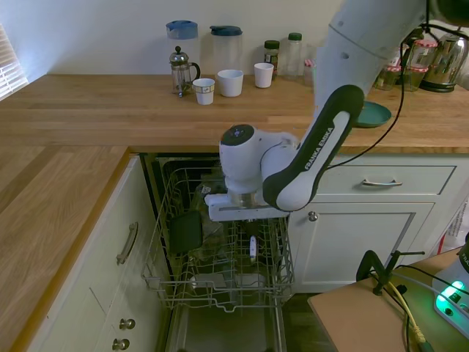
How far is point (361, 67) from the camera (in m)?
0.440
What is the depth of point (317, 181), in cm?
51.7
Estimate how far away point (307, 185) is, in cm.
51.4
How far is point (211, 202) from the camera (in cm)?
69.1
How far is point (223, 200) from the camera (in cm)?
68.7
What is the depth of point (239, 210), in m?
0.705
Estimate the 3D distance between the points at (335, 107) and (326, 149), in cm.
7.1
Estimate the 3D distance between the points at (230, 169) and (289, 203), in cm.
13.8
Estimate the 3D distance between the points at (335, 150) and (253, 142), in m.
0.155
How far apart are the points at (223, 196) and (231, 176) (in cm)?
10.7
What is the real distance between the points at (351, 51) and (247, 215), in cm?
42.3
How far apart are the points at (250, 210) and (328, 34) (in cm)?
40.7
